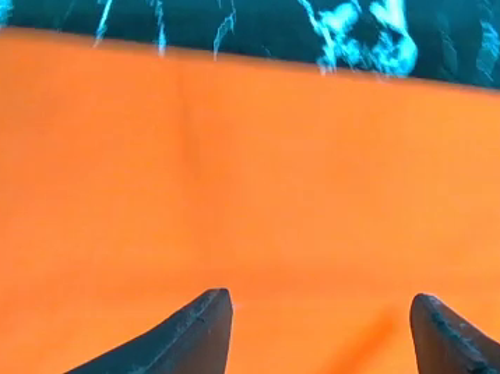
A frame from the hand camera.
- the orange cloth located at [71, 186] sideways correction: Left by 5 inches.
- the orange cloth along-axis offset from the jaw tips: 4 inches.
